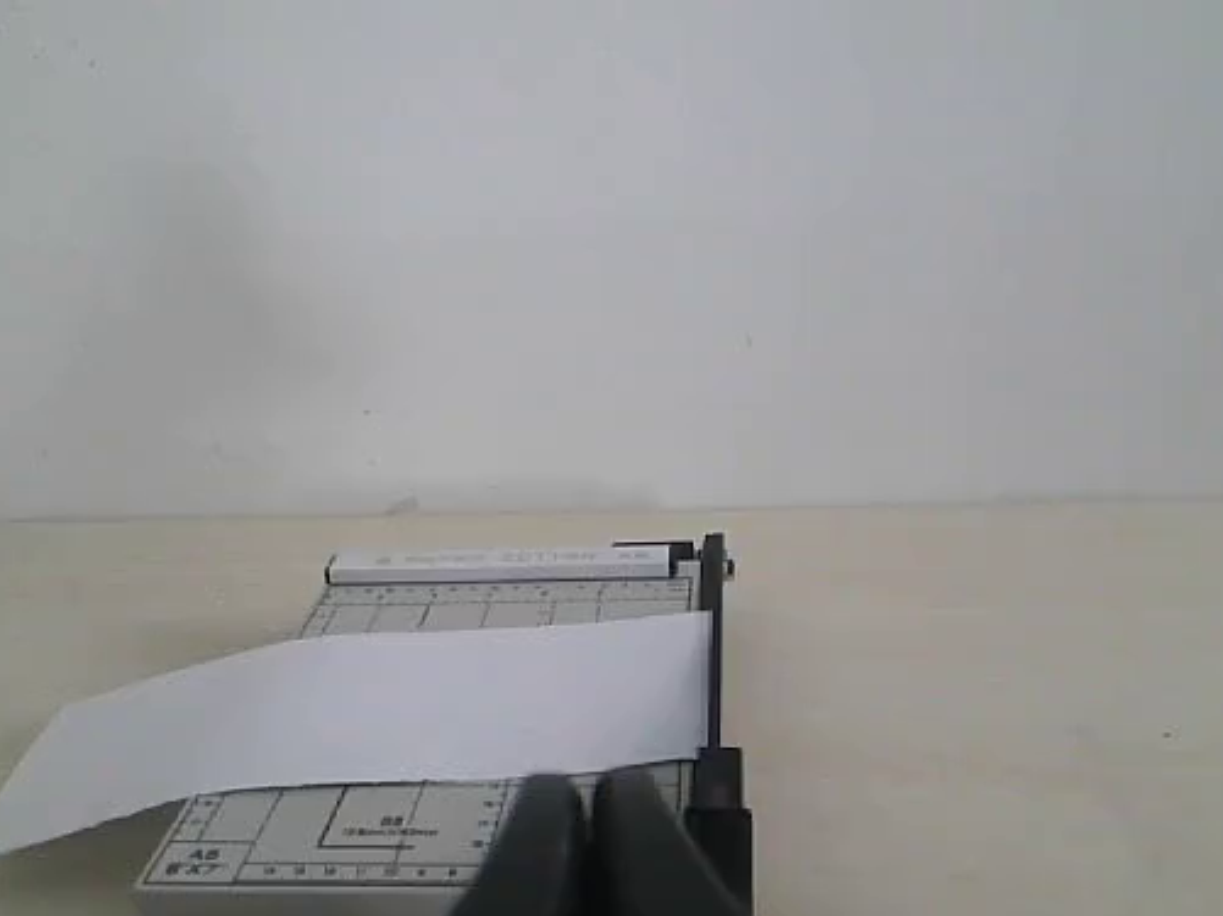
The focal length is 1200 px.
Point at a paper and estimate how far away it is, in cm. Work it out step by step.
Location: (452, 707)
Opposite edges: (15, 770), (705, 667)
Size in pixels = √((705 - 15)² + (770 - 667)²) = 698 px
Real size ≈ 27.5 cm
Distance = focal length × real size / size in pixels = 1200 × 27.5 / 698 = 47.3 cm
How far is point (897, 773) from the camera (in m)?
0.468
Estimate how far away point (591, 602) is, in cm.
53.5
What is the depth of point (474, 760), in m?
0.434
